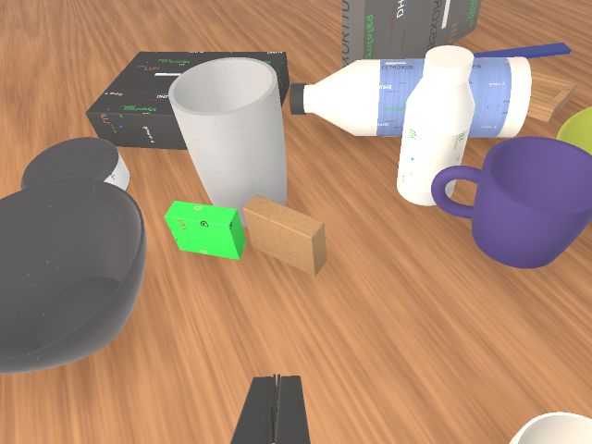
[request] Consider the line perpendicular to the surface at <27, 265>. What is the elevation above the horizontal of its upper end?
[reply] 30 degrees.
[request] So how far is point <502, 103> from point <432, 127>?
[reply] 10.1 cm.
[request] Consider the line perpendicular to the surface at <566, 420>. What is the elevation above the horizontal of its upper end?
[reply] 1 degree.
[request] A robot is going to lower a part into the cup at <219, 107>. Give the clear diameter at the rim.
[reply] 6.8 cm.
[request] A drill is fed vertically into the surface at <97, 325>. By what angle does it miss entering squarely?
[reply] 73 degrees.
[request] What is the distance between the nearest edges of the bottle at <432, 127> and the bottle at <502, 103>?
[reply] 2.3 cm.
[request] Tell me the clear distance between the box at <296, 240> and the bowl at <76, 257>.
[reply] 6.7 cm.
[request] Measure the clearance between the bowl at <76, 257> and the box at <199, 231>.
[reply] 2.2 cm.
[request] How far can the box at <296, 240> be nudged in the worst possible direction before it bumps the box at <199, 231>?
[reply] 0.6 cm.
